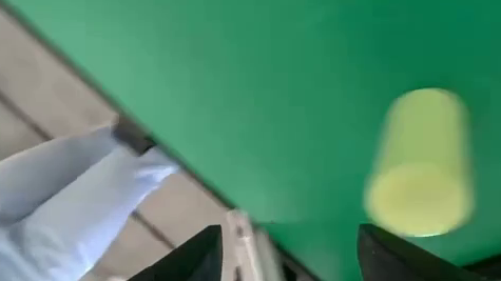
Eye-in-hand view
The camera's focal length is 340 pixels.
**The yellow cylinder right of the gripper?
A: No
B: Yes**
B

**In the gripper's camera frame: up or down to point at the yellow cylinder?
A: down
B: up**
B

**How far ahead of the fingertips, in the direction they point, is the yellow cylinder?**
3 cm.

